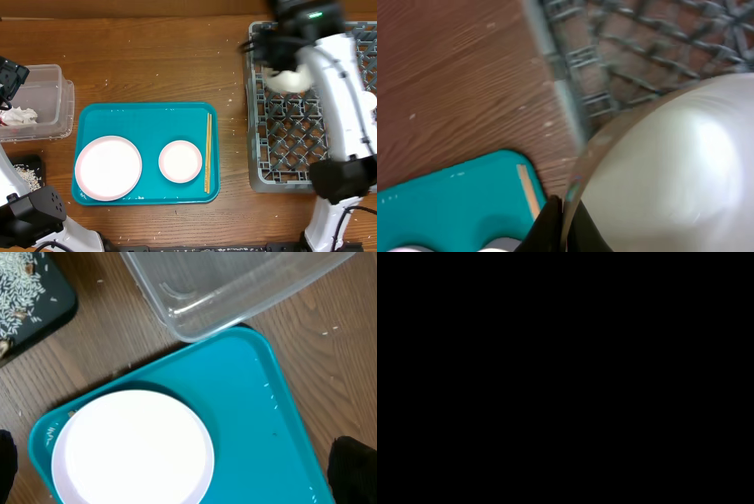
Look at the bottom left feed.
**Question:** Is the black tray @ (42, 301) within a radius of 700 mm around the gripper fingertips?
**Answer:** Yes.

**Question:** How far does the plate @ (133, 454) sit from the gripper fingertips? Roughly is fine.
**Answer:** 31 cm from the fingertips.

